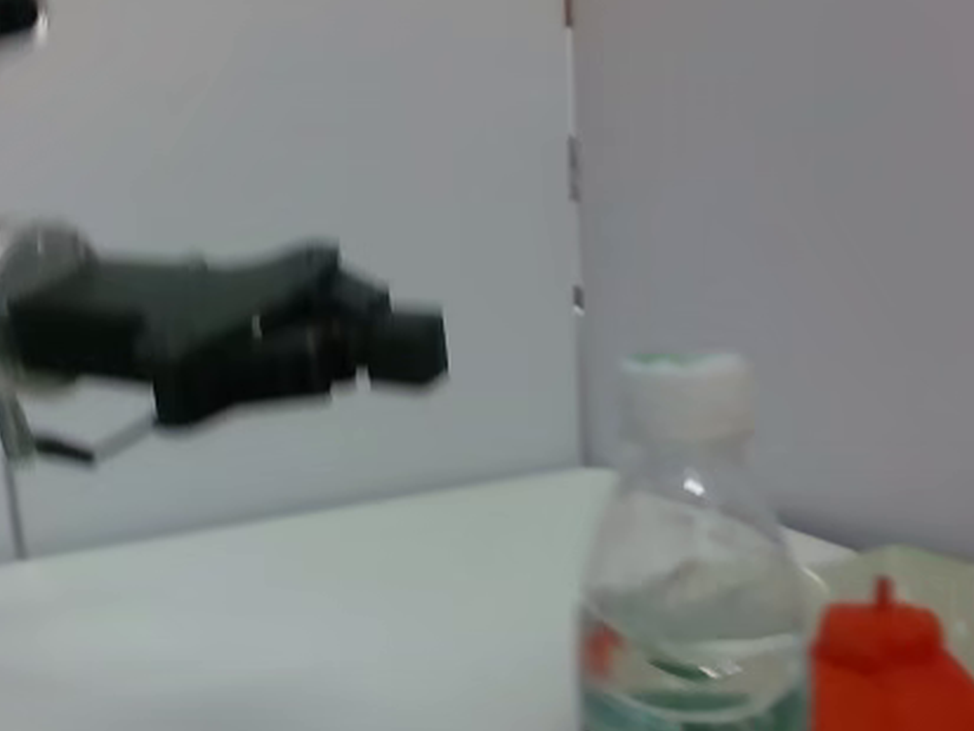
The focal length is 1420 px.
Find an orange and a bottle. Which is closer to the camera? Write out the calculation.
Orange: pixel (904, 715), depth ~ 43.6 cm
Bottle: pixel (692, 706), depth ~ 35.6 cm
Comparison: 35.6 < 43.6
Closer: bottle
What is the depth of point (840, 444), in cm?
79.1
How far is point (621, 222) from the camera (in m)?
0.926
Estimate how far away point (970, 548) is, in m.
0.725
